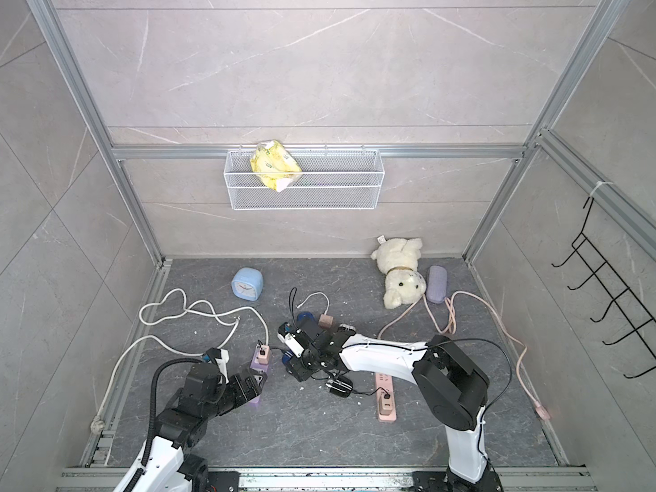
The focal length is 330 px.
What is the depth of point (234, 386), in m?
0.73
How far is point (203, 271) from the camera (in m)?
1.20
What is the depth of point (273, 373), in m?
0.93
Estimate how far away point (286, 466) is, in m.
0.79
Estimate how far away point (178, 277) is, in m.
1.18
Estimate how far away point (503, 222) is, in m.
1.09
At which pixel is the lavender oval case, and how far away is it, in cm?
(436, 289), 109.6 cm
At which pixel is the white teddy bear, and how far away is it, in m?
(405, 283), 1.048 m
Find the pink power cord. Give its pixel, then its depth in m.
(542, 410), 0.892 m
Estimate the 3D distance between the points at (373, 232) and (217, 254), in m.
0.60
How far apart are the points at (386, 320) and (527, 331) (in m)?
0.42
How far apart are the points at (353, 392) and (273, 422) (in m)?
0.23
